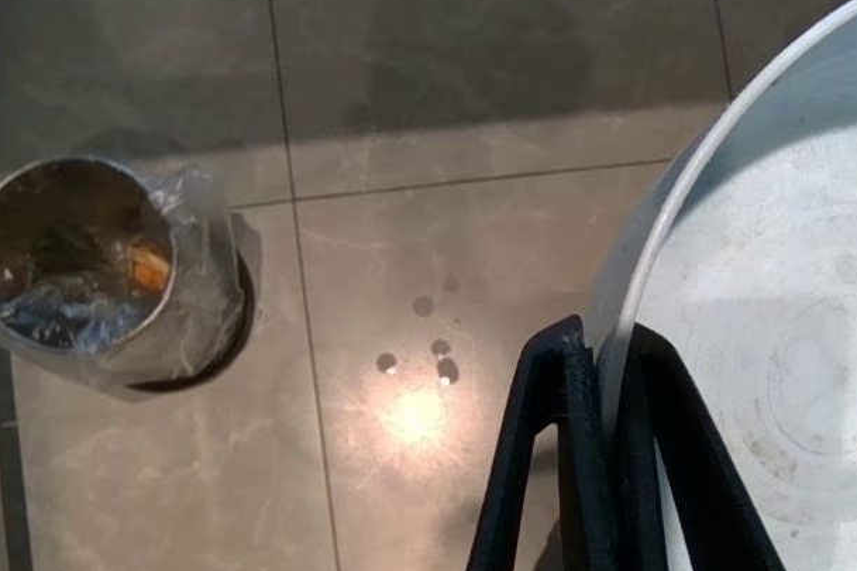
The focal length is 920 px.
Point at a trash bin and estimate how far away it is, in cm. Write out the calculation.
Position in the image: (89, 272)
Edge pixels: (90, 382), (123, 166)
Size in the image = √((123 − 90)² + (382 − 166)²) = 219 px
Physical size ≈ 21.2 cm
Depth = focal length × physical size ÷ size in the image = 920 × 21.2 ÷ 219 = 89.1 cm
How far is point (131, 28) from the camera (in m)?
1.153
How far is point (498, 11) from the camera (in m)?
1.205
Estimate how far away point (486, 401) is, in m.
1.170
